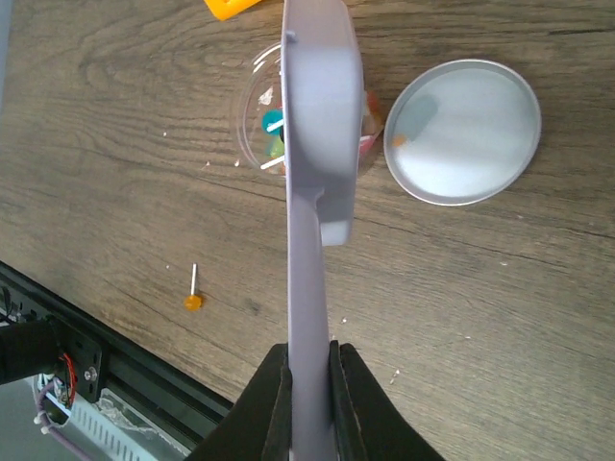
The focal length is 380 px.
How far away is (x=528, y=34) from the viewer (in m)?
0.208

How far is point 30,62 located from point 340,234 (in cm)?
58.7

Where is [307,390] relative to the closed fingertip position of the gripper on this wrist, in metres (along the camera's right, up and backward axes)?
(-0.001, 0.002, 0.020)

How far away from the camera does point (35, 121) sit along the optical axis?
19.86 inches

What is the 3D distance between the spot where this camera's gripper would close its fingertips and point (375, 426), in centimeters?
4.0

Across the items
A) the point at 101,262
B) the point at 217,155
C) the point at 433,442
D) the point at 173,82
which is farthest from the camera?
the point at 101,262

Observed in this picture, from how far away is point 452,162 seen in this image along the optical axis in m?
0.227

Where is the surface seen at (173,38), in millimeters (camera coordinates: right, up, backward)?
(-129, 187, -362)

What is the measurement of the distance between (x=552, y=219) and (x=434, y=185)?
0.065 meters

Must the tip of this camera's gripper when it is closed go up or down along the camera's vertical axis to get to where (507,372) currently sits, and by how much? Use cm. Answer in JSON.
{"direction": "down", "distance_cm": 4.7}

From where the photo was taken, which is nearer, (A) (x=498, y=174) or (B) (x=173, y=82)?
(A) (x=498, y=174)

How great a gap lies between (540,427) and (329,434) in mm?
195

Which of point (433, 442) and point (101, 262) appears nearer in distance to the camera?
point (433, 442)

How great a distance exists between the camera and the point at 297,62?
105mm

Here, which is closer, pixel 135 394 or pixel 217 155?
pixel 217 155

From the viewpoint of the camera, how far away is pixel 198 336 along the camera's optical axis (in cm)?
34.0

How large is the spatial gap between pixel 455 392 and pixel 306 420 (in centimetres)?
19.1

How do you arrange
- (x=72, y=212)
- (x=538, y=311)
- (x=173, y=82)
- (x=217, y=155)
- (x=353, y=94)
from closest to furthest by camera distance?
(x=353, y=94), (x=538, y=311), (x=217, y=155), (x=173, y=82), (x=72, y=212)

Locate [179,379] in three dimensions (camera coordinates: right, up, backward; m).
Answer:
(-0.119, -0.141, -0.351)

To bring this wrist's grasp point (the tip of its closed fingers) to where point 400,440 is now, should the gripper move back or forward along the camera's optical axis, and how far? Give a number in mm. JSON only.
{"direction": "back", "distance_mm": 42}

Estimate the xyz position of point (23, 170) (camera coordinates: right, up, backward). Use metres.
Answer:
(-0.395, 0.084, -0.520)

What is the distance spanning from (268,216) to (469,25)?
0.188 metres

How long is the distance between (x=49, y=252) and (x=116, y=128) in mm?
201

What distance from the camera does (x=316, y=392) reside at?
0.247ft

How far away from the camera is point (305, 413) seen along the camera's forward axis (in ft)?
0.238

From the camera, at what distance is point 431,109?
23.3 cm

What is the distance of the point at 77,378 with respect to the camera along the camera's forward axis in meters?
0.421
